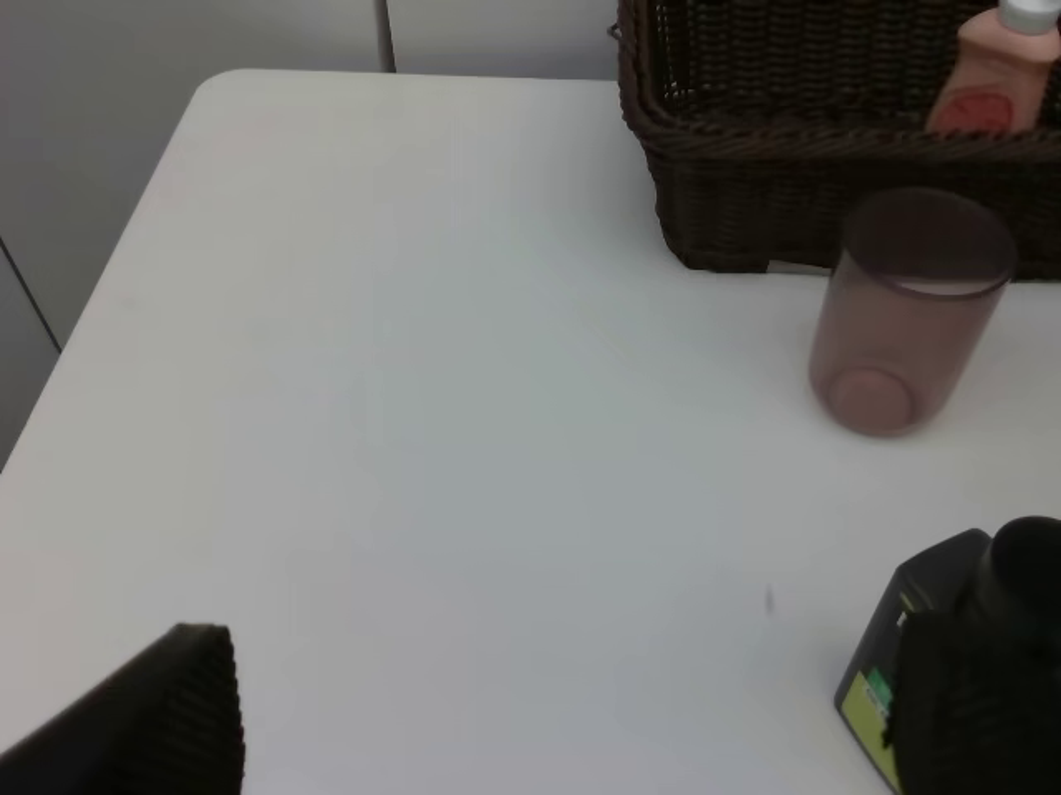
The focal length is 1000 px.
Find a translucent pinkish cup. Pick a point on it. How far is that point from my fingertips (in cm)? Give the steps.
Where the fingertips would meet: pixel (566, 648), depth ≈ 12.4 cm
Translucent pinkish cup: pixel (925, 265), depth ≈ 40.3 cm
Forward = object depth - fingertip depth = 40.3 - 12.4 = 27.9 cm
Right of the fingertips ≈ 15.1 cm
Down from the fingertips ≈ -8.5 cm
Total distance = √(forward² + right² + down²) = √(27.9² + 15.1² + (-8.5)²) = 32.8 cm
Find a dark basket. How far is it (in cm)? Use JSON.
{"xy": [775, 111], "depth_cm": 60.9}
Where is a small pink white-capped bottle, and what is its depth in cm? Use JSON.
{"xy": [992, 91], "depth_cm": 50.8}
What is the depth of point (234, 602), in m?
0.405
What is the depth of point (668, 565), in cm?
41.6
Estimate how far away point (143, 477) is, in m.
0.444
